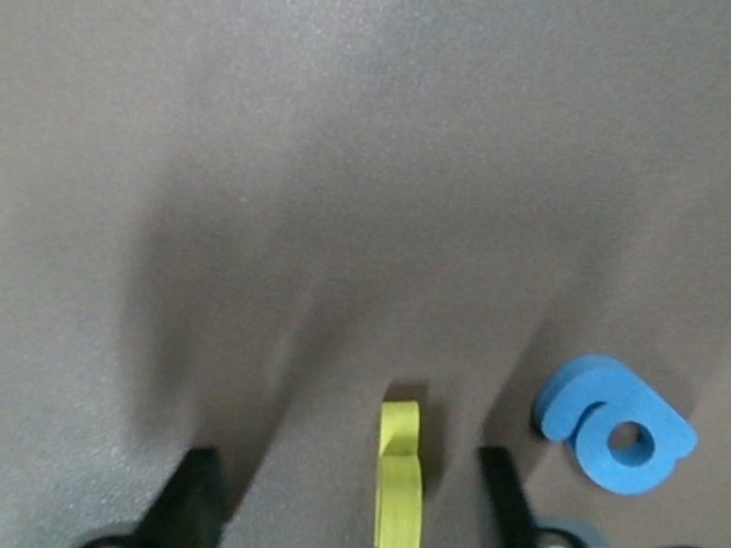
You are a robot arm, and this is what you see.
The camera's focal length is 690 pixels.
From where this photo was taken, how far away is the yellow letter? Close to 139 mm.
